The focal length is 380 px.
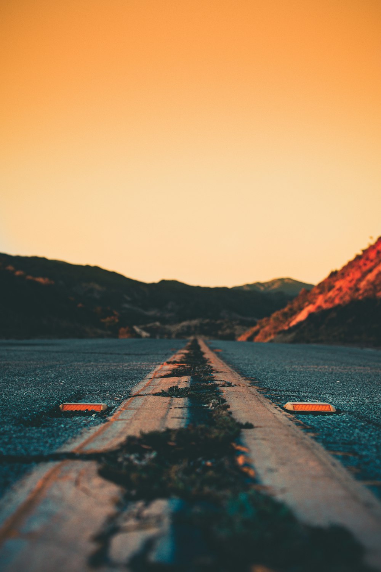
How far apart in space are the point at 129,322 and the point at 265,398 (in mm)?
69102

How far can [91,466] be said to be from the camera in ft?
8.13

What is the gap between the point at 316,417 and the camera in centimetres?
421

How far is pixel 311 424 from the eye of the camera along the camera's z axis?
3832mm

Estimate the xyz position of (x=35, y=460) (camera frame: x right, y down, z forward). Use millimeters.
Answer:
(-1064, 1200, 2641)

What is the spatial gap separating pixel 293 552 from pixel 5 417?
3.36m

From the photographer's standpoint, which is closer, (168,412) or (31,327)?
(168,412)

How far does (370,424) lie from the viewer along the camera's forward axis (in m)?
3.90

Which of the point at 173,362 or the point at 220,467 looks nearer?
the point at 220,467

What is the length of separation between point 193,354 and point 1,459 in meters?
11.3

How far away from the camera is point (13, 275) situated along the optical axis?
38.9m

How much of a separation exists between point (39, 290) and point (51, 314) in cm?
536

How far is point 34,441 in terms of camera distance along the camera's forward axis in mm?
3109

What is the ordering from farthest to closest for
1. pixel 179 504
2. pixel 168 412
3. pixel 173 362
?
pixel 173 362, pixel 168 412, pixel 179 504

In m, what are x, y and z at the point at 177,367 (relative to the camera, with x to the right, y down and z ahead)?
(-0.31, 1.90, 8.96)

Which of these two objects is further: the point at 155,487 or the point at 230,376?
the point at 230,376

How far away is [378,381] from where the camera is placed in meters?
7.66

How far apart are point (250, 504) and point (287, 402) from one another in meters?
3.14

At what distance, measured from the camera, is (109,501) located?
6.54 ft

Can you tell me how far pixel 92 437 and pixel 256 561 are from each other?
1991 millimetres

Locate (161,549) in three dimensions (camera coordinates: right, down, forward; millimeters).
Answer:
(-117, 1073, 1568)

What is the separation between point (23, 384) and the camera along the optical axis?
629 cm

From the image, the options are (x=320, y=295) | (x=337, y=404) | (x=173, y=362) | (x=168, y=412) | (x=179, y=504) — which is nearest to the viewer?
(x=179, y=504)
